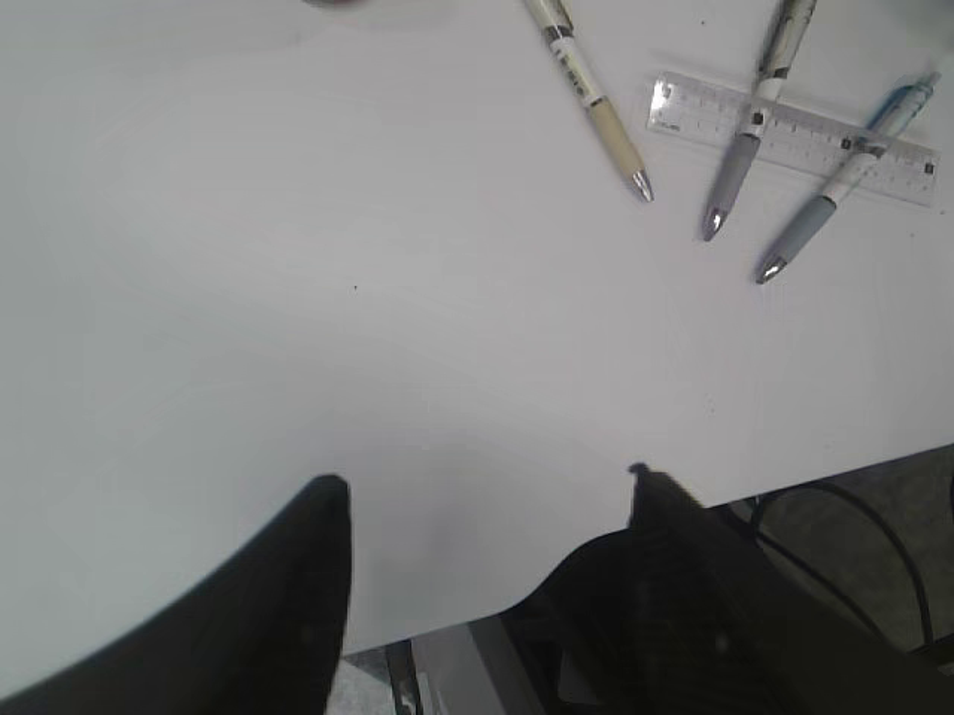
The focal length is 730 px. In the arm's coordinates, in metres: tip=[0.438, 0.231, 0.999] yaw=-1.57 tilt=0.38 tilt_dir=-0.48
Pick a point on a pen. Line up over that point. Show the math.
Pen: at (568, 58)
Where the gripper would land: (397, 381)
Offset right in the picture ≈ 0.080 m
Offset up in the picture ≈ 0.154 m
Picture right, in the arm's axes = (cos(yaw), sin(yaw)) = (cos(-1.57), sin(-1.57)) = (0.001, -1.000)
Picture up, in the arm's axes = (-sin(yaw), cos(yaw)) = (1.000, 0.001)
Move = offset right × picture right + offset up × picture up = 0.080 × (0.001, -1.000) + 0.154 × (1.000, 0.001) = (0.154, -0.080) m
Goal = tip + move = (0.438, 0.231) + (0.154, -0.080) = (0.592, 0.151) m
Distance to move = √(0.154² + (-0.080)²) = 0.174 m
Already lined up (within 0.02 m)? 0.174 ≥ 0.02, so no
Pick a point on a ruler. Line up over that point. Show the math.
Ruler: at (693, 110)
Where the gripper would land: (397, 381)
Offset right in the picture ≈ 0.147 m
Offset up in the picture ≈ 0.135 m
Picture right, in the arm's axes = (cos(yaw), sin(yaw)) = (cos(-1.57), sin(-1.57)) = (0.001, -1.000)
Picture up, in the arm's axes = (-sin(yaw), cos(yaw)) = (1.000, 0.001)
Move = offset right × picture right + offset up × picture up = 0.147 × (0.001, -1.000) + 0.135 × (1.000, 0.001) = (0.135, -0.147) m
Goal = tip + move = (0.438, 0.231) + (0.135, -0.147) = (0.573, 0.084) m
Distance to move = √(0.135² + (-0.147)²) = 0.200 m
Already lined up (within 0.02 m)? 0.200 ≥ 0.02, so no
